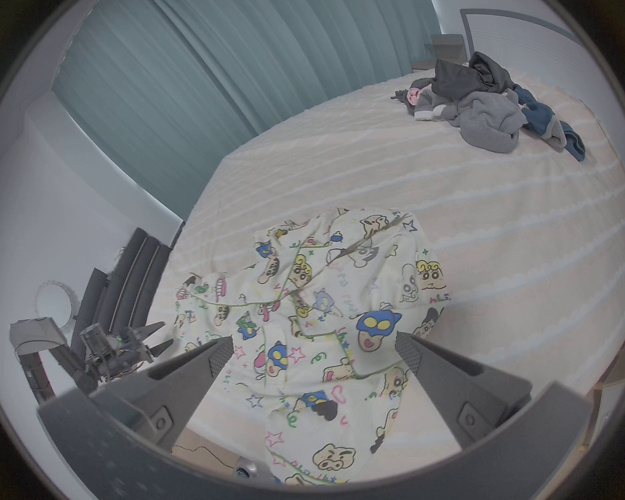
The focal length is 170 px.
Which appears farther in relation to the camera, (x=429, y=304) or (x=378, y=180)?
(x=378, y=180)

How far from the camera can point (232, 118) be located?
1.12m

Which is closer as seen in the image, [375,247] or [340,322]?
[340,322]

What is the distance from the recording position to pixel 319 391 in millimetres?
170

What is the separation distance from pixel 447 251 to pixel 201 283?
0.52 meters

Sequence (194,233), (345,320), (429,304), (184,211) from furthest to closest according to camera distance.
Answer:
1. (184,211)
2. (194,233)
3. (345,320)
4. (429,304)

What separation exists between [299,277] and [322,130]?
60.2cm

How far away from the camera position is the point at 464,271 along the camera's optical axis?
0.17m

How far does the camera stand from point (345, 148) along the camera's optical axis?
0.44 metres

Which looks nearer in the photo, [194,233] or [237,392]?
[237,392]

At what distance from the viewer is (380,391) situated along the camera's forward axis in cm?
15.1

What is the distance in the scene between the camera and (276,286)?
264 millimetres

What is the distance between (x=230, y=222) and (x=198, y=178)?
1665 mm

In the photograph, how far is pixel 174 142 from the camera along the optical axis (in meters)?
1.21

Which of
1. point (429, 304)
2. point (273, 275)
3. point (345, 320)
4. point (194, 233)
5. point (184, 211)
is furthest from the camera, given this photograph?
point (184, 211)

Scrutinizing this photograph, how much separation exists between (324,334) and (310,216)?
230 mm

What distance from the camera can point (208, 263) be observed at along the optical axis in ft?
1.44

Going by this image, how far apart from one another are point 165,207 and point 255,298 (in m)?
2.52

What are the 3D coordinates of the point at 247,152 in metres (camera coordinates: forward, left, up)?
(0.873, 0.372, 0.558)

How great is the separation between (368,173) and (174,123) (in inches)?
71.42

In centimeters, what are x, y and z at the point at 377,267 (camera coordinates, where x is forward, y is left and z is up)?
(22.0, -8.5, -2.3)

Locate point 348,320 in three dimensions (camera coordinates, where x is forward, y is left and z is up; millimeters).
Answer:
(200, -44, -86)

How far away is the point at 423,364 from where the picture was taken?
6.4 centimetres
